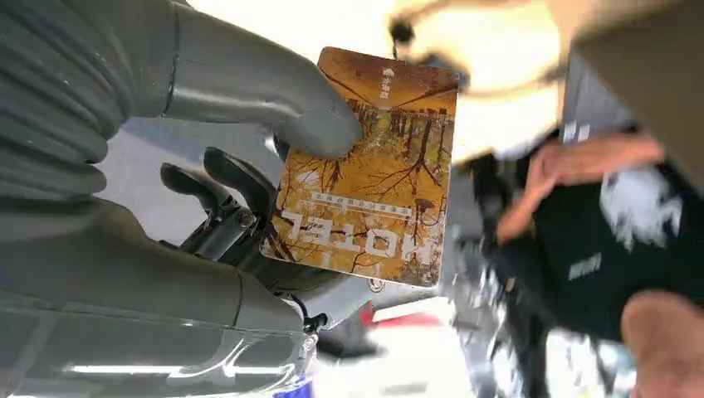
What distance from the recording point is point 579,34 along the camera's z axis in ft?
1.272

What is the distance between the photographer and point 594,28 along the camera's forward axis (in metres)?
0.382
